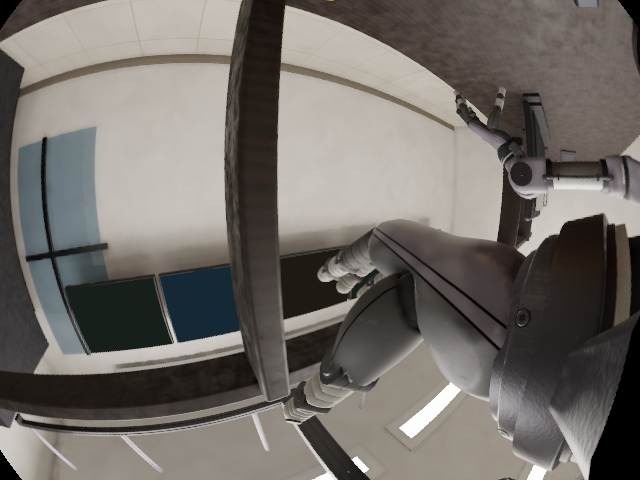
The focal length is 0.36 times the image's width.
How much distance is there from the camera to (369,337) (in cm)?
7.4

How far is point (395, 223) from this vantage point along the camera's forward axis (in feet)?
0.355

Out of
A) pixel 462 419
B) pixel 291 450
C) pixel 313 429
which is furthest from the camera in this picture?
pixel 462 419

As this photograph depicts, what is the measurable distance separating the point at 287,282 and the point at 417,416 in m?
1.847

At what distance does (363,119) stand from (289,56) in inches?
44.52

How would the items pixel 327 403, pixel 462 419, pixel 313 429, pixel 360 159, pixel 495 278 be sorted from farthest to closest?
pixel 360 159, pixel 462 419, pixel 313 429, pixel 327 403, pixel 495 278

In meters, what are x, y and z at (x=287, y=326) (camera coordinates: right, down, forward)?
(-0.368, 0.978, 2.468)

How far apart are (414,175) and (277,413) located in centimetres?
341.0

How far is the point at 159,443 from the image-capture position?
44.02 inches

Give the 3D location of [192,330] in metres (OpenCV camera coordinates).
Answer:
(-1.072, 0.761, 1.633)

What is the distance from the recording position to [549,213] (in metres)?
2.235

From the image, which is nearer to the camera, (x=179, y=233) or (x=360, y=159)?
(x=179, y=233)

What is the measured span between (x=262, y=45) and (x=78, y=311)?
2.194 metres

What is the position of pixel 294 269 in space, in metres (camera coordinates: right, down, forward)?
(-0.227, 0.262, 2.030)

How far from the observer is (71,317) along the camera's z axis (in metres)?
1.154

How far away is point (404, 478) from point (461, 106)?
2290 millimetres

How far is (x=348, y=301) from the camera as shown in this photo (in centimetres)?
287.5

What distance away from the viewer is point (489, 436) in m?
1.163

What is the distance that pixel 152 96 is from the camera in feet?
4.222

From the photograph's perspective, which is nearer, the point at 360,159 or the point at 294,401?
the point at 294,401

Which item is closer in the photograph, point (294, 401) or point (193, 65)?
point (294, 401)

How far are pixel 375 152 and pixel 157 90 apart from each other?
94.89 inches

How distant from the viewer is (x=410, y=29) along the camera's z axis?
409 millimetres
